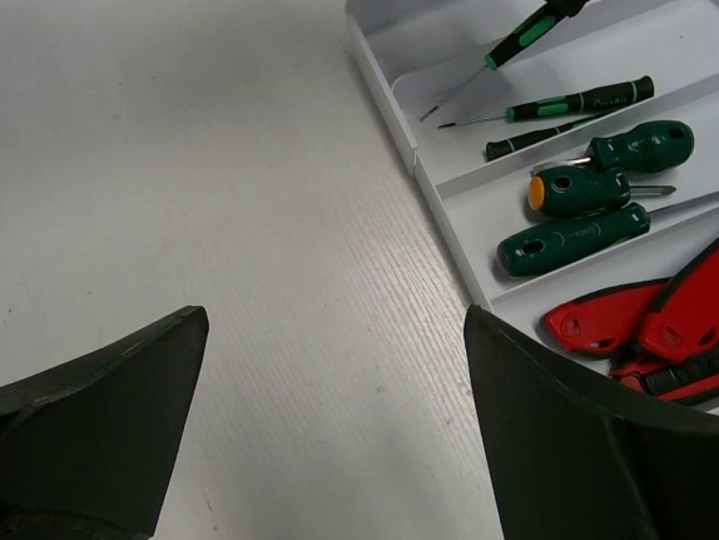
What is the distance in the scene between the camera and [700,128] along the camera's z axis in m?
0.340

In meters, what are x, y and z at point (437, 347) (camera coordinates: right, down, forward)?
(0.051, 0.050, 0.320)

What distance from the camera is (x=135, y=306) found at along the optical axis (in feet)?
1.131

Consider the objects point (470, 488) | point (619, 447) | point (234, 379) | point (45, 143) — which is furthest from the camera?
point (45, 143)

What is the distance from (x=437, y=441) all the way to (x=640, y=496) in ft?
0.842

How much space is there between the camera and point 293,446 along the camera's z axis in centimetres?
31.1

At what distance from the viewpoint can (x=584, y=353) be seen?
0.979 feet

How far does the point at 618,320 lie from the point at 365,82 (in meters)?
0.246

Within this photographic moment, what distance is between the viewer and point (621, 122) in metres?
0.338

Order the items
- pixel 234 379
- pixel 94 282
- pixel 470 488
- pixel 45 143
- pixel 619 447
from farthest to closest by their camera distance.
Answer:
pixel 45 143, pixel 94 282, pixel 234 379, pixel 470 488, pixel 619 447

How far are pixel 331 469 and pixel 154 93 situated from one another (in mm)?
317

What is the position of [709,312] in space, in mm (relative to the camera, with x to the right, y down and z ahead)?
(194, 24, 271)

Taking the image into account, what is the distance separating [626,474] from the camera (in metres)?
0.064

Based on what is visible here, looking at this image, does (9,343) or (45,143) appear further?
(45,143)

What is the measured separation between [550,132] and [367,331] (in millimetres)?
186

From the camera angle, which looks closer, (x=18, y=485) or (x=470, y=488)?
(x=18, y=485)

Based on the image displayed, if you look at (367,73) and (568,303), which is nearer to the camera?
(568,303)

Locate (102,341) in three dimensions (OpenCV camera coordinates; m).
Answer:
(-0.180, 0.050, 0.340)

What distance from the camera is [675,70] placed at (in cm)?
35.2

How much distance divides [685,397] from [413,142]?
0.219 metres

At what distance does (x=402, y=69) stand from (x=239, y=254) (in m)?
0.187

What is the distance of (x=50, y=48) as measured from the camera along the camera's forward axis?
0.413 metres

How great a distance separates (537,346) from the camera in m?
0.112
